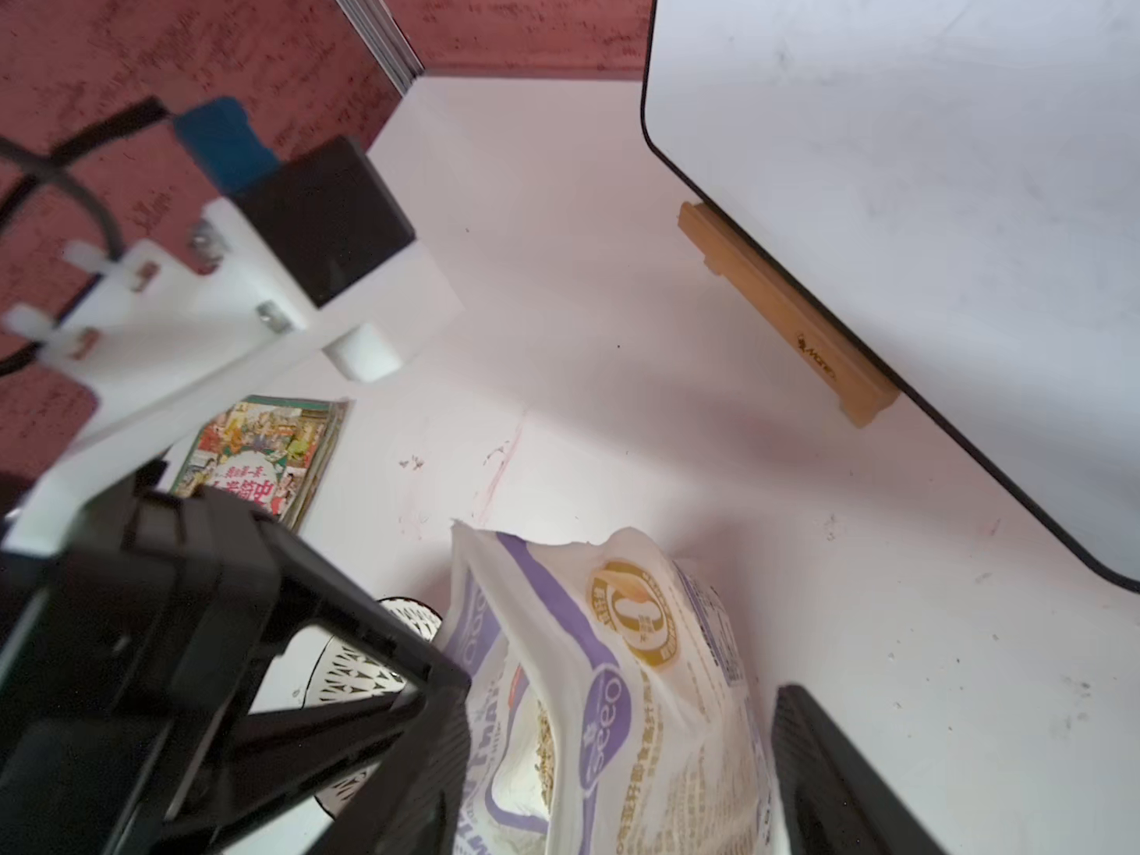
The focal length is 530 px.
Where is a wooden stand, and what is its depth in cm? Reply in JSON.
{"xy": [780, 309], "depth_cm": 33.1}
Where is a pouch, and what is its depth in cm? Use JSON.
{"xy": [652, 635], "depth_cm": 18.8}
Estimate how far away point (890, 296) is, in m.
0.280
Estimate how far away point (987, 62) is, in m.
0.209
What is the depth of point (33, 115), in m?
0.471
